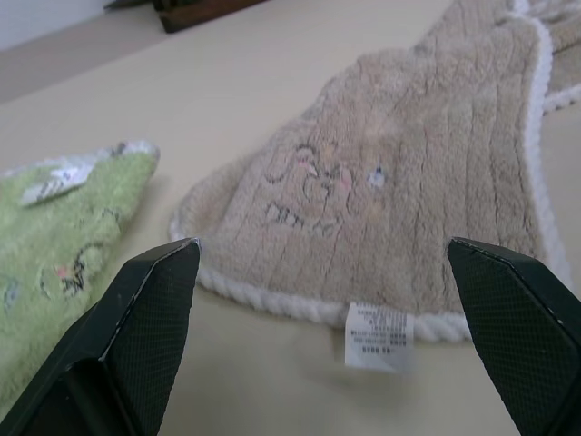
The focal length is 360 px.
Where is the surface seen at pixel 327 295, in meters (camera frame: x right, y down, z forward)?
(0.015, 0.031, 0.148)

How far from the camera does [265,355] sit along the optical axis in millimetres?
136

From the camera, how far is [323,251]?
16.2 centimetres

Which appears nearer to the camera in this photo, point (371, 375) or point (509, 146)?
point (371, 375)

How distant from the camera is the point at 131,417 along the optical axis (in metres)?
0.061

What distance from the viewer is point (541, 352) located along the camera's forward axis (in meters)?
0.063

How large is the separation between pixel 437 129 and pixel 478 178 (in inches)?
1.71

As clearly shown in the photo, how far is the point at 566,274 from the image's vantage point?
0.442 feet

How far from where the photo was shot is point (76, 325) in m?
0.061

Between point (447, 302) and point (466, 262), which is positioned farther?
point (447, 302)

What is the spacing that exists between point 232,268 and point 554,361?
12.6 centimetres

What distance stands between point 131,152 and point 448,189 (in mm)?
163

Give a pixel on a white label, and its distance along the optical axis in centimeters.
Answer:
(379, 336), 13.3 centimeters

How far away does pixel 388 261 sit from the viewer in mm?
152

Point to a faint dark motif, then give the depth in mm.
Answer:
[313,186], 189 mm

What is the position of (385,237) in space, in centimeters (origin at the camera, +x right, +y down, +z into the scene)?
(4.2, 0.8, 15.9)

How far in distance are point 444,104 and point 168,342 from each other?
0.206m

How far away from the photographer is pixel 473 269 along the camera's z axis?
0.088 m

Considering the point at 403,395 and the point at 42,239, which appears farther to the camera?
the point at 42,239
